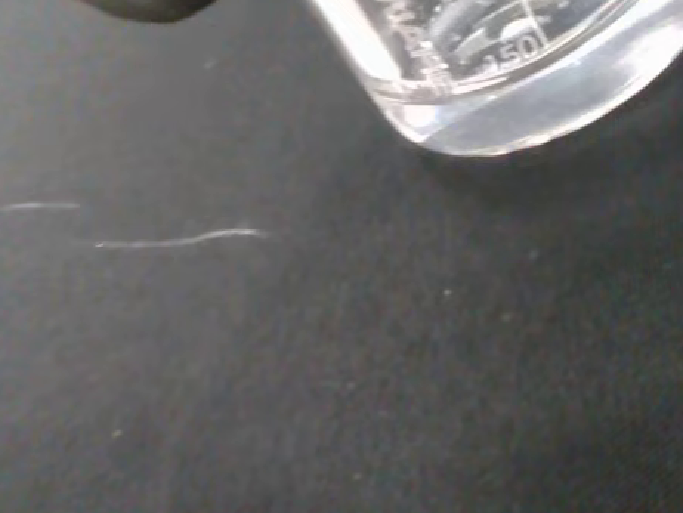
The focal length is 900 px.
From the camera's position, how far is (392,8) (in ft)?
0.479

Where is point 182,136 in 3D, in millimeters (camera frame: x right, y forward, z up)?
(-42, 238, 32)

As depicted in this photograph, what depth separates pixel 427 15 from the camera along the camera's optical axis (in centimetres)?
14.6

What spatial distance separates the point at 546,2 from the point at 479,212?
35mm

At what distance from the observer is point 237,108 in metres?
0.231

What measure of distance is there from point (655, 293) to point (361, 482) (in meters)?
0.050

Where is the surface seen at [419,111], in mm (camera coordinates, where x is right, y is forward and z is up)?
(13, 159, 25)

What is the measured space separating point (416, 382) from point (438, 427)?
0.010m

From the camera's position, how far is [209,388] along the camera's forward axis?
0.166 m

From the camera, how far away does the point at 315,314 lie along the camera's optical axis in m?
0.163

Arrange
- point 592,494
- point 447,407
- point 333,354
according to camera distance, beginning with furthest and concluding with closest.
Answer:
point 333,354 > point 447,407 > point 592,494

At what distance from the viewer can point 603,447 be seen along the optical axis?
115mm

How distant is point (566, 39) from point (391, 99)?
31mm

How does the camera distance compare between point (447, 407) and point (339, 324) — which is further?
point (339, 324)

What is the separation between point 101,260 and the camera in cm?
22.0

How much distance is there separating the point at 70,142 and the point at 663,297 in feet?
0.666

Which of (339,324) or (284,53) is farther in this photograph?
(284,53)

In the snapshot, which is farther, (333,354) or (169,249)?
(169,249)

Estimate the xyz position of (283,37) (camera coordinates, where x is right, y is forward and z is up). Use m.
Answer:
(-0.016, 0.242, 0.058)

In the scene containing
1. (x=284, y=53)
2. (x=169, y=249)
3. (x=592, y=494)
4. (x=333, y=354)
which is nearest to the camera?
(x=592, y=494)

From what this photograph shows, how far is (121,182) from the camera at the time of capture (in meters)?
0.241

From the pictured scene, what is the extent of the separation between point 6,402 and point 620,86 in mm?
145

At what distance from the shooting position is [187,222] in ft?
0.687
